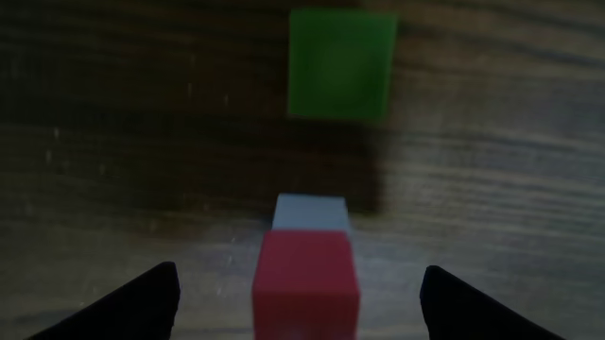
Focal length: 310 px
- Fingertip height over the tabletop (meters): 0.031
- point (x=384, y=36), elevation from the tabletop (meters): 0.025
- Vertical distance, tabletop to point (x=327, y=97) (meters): 0.025
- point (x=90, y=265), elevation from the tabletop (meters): 0.000
